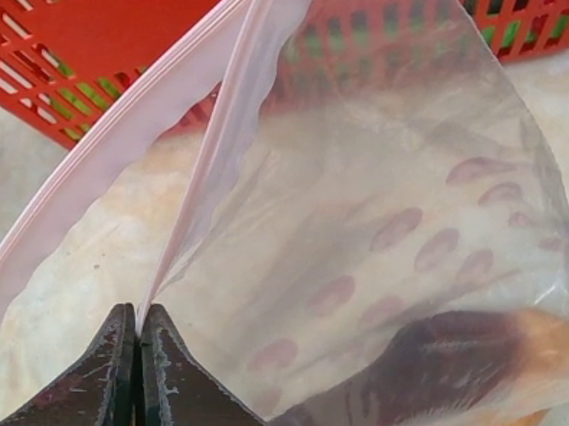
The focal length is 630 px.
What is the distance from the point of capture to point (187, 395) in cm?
8.9

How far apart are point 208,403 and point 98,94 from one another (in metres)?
0.372

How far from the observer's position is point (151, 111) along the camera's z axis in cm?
13.3

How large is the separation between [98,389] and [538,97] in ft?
1.413

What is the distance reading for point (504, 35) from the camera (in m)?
0.430

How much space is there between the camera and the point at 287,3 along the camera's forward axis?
129mm

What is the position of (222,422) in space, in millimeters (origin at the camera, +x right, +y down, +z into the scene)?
(-8, 27, 79)

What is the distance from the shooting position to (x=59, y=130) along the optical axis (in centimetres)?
45.9

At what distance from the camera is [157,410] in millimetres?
83

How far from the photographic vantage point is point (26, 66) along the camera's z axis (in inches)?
14.82

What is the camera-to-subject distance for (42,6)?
0.326 meters

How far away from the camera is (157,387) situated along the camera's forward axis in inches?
3.58

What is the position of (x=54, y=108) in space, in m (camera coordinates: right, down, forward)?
(-0.167, -0.076, 0.432)

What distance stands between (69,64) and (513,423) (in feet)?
1.087

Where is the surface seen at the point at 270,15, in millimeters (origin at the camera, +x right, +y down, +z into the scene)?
(-3, -39, 127)

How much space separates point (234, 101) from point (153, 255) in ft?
1.153

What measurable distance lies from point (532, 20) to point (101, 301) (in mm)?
344
